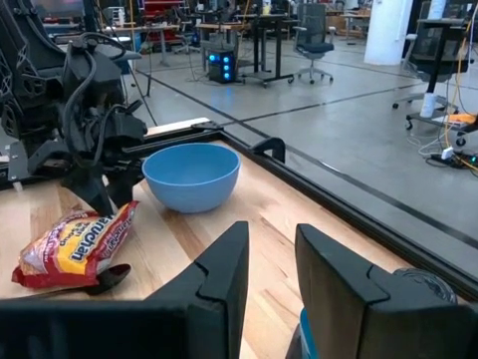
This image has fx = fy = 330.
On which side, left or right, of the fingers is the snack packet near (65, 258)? Left
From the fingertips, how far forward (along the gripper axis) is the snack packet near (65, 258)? 204 millimeters
